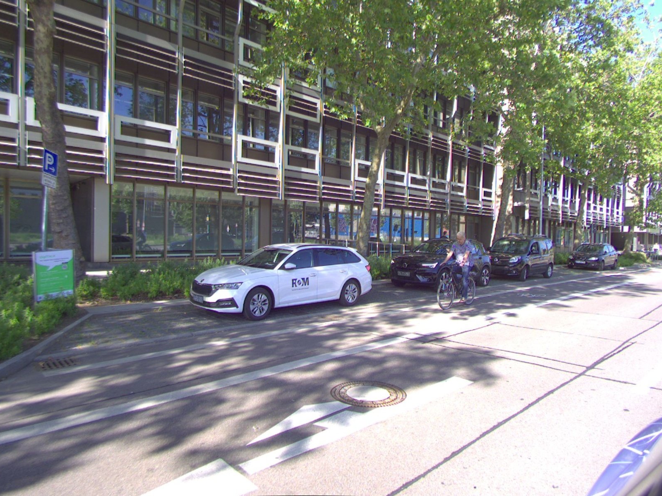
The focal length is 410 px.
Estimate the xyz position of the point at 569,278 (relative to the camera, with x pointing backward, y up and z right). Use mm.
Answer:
(-17822, -1216, 9967)

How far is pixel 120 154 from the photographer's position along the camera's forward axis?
14.9 meters

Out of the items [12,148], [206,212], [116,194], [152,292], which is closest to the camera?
[152,292]

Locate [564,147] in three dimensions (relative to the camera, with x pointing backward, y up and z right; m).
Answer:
(-25.39, 5.81, 13.92)

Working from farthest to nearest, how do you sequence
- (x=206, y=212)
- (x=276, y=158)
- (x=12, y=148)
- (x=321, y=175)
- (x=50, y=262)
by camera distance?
(x=206, y=212) → (x=321, y=175) → (x=276, y=158) → (x=12, y=148) → (x=50, y=262)

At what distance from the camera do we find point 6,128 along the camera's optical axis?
11.7 metres

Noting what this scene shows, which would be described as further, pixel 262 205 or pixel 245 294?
pixel 262 205

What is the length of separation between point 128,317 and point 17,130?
843 cm

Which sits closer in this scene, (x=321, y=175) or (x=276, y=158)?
(x=276, y=158)

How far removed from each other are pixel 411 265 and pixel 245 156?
9.86 meters

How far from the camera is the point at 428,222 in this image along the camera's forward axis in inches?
1199

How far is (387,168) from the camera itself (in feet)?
80.1

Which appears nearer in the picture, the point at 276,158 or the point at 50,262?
the point at 50,262

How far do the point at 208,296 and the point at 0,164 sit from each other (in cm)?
989

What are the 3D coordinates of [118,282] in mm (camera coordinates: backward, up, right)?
(-9369, -783, -4982)

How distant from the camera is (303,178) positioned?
21321 mm

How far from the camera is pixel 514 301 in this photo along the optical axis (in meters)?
10.9

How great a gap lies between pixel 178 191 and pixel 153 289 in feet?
29.7

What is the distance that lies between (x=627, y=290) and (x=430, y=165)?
52.0ft

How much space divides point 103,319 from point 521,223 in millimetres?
33993

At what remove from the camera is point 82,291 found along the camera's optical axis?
8.56m

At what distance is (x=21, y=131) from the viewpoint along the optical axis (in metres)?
12.0

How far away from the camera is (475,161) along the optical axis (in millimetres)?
34028
